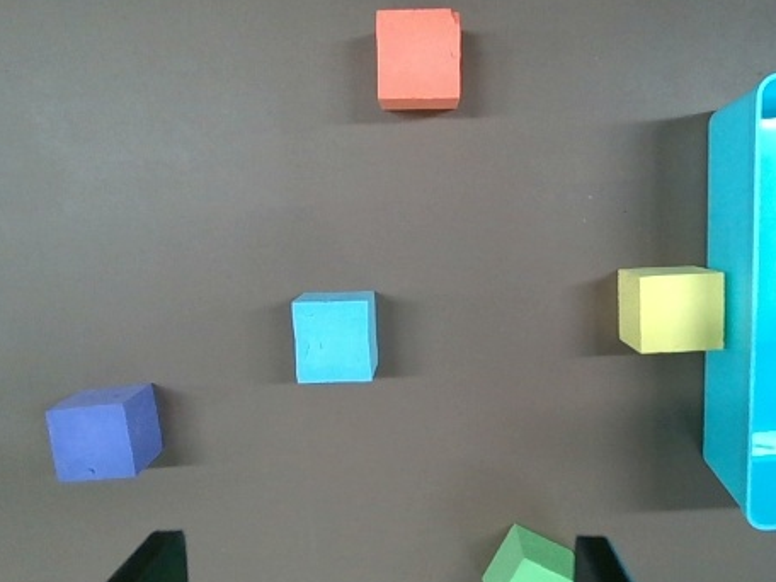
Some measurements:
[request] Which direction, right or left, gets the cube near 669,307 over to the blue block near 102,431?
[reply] left
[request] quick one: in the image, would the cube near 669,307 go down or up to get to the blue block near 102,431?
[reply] down
